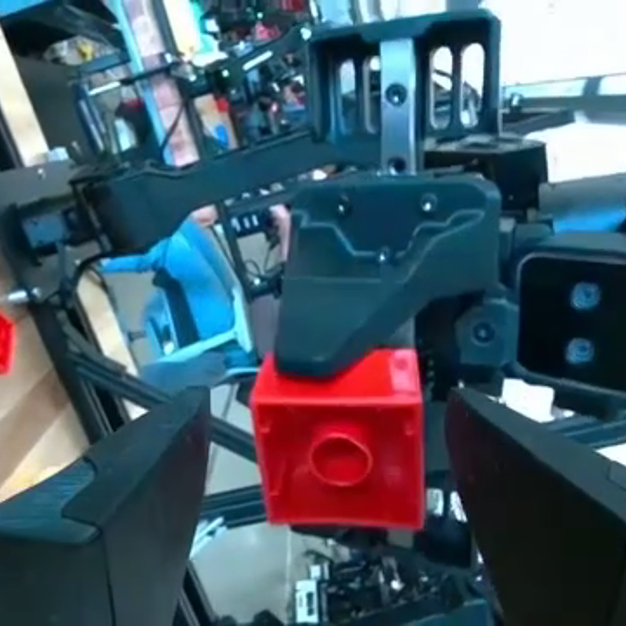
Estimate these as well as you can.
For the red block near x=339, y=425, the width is 4 cm.
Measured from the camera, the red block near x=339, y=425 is 13 cm away.
